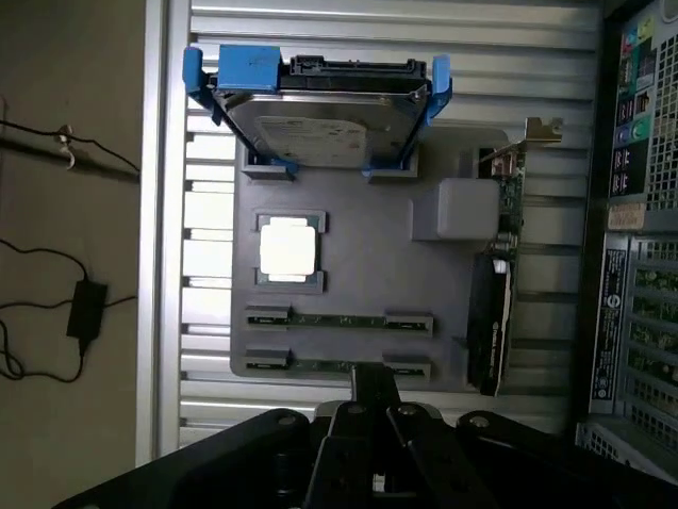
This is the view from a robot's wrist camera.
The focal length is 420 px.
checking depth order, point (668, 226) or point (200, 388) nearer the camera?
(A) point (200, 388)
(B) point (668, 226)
B

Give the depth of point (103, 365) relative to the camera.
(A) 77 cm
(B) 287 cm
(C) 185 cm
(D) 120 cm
D

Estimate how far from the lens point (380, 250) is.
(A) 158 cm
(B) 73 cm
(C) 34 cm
C

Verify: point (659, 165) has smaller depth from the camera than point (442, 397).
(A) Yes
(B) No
A

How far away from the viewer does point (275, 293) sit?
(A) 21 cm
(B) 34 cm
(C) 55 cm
B

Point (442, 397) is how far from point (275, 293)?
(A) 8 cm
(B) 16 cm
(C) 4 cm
B

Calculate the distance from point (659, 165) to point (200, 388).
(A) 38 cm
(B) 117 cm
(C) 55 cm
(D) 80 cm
A

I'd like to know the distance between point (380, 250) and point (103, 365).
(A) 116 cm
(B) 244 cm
A

